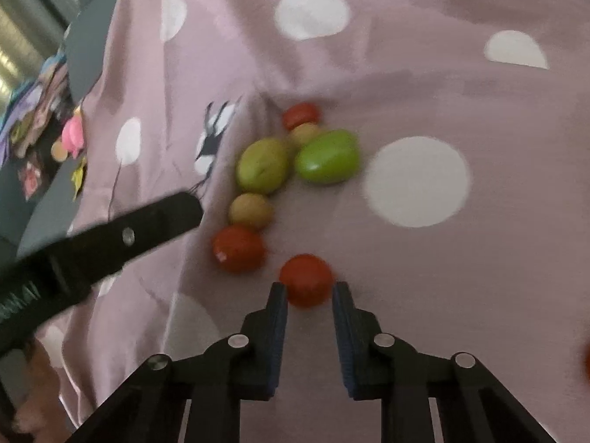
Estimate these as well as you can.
On screen, relative to the red tomato @ <306, 276>, is the green fruit @ <328, 159> up or down?
Up.
Quick one: the green fruit @ <328, 159> wider than 2 centimeters? (Y/N)
Y.
Given a 1.4 centimeters finger opening, is the red fruit @ <239, 248> too wide? (Y/N)
Y.
The red fruit @ <239, 248> doesn't move. Which way, right or left, does the green fruit @ <328, 159> need to travel in the image to reach it?
Left.
With respect to the image's vertical axis, is the red fruit @ <239, 248> displaced down or up from the green fruit @ <328, 159>?
Down.
